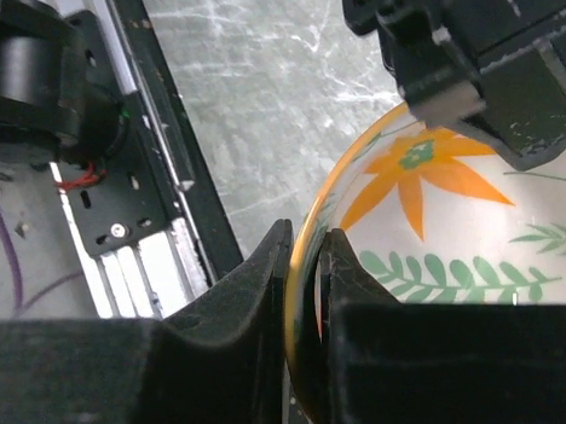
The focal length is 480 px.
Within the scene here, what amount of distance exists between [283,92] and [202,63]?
0.242 ft

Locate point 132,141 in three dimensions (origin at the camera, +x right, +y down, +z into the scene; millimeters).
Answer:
(-121, -57, 394)

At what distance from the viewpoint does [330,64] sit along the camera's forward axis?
0.382 metres

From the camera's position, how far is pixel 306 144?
0.381m

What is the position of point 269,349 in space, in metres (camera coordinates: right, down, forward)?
(-0.002, 0.023, 0.083)

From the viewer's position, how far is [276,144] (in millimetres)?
385

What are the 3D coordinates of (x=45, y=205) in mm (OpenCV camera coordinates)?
(-601, -18, 1272)

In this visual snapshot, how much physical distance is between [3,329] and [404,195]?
5.69 inches

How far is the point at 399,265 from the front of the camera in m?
0.173

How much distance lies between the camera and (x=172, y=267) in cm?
38.9

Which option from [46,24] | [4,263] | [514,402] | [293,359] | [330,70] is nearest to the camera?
[514,402]

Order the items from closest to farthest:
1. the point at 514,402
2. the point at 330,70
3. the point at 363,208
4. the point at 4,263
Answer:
the point at 514,402 < the point at 363,208 < the point at 330,70 < the point at 4,263

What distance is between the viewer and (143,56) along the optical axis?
0.409m

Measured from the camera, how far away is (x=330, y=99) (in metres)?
0.380

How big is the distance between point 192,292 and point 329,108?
18.2 centimetres

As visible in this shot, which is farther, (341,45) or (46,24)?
(341,45)

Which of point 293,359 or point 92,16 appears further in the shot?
point 92,16

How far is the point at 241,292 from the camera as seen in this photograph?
94 mm

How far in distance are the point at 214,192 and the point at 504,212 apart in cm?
26.4

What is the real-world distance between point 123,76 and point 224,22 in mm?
96

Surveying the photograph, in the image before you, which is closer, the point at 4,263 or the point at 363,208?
the point at 363,208

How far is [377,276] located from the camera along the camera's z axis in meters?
0.171

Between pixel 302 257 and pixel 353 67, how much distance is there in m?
0.297
